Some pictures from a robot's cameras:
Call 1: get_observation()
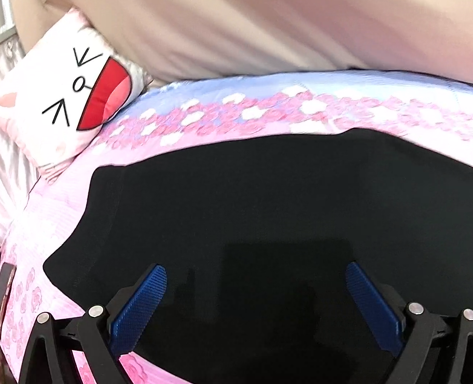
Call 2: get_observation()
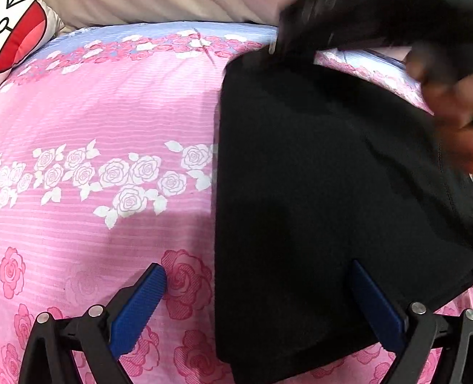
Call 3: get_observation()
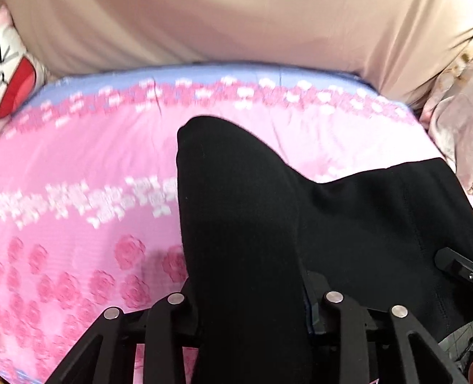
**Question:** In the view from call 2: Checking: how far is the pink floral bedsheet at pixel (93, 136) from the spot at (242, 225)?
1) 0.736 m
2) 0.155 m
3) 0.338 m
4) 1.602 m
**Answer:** 2

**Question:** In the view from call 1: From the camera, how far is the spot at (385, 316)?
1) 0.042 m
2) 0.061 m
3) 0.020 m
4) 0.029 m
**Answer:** 2

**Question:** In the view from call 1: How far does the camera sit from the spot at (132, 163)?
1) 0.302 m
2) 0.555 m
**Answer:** 1

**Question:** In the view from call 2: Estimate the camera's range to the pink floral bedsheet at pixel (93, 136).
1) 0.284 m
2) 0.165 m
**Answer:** 2

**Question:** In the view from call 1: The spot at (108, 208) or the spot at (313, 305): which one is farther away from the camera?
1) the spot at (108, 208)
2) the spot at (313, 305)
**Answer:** 1

